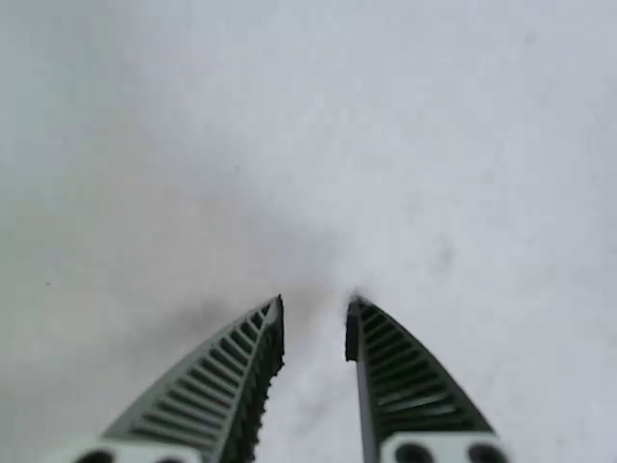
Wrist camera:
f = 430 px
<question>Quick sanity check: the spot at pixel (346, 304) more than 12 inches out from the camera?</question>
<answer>no</answer>
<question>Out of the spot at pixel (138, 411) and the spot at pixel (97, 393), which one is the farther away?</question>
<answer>the spot at pixel (97, 393)</answer>
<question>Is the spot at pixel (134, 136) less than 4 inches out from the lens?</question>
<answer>no</answer>
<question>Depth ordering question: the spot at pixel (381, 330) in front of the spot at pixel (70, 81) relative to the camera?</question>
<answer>yes</answer>
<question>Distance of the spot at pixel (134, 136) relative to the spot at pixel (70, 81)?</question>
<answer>around 1.0 inches</answer>
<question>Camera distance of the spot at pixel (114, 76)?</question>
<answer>around 5.5 inches</answer>
